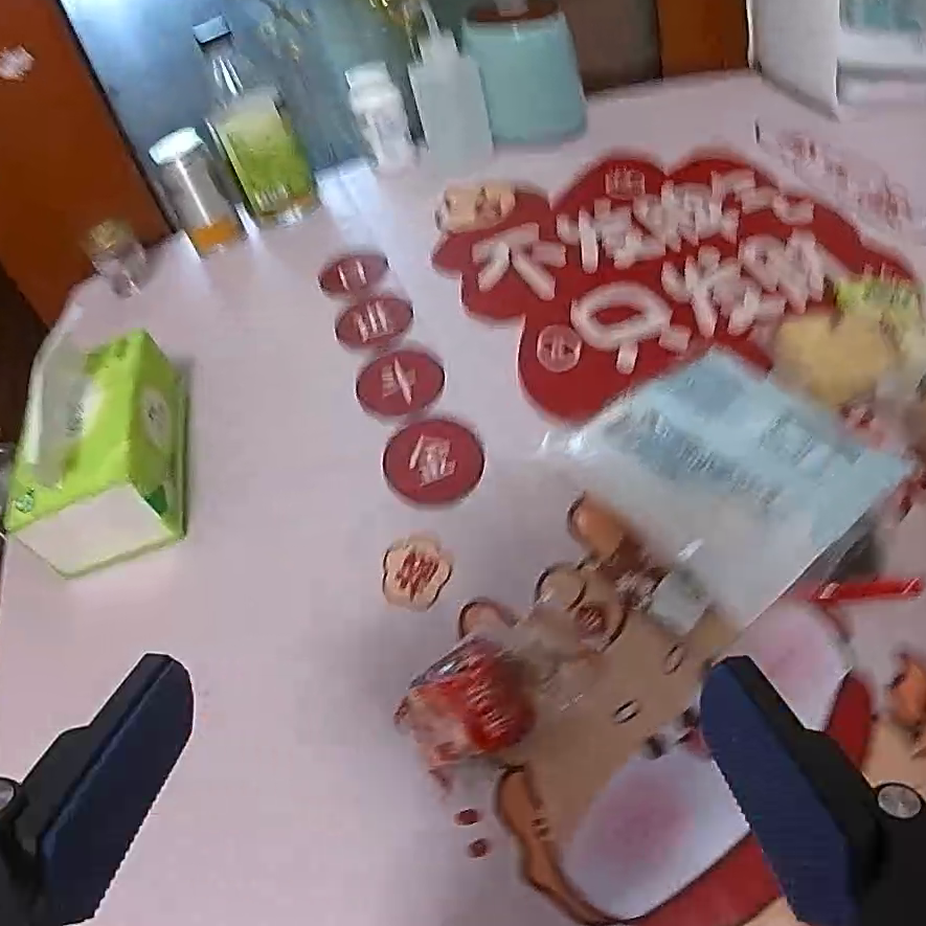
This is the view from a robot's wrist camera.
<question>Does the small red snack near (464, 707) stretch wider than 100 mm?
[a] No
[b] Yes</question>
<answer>[a]</answer>
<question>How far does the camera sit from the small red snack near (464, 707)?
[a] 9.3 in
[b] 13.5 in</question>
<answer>[a]</answer>
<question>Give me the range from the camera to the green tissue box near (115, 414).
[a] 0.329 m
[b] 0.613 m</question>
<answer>[a]</answer>
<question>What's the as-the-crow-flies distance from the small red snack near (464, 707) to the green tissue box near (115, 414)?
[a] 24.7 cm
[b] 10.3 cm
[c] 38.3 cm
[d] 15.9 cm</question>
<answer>[a]</answer>
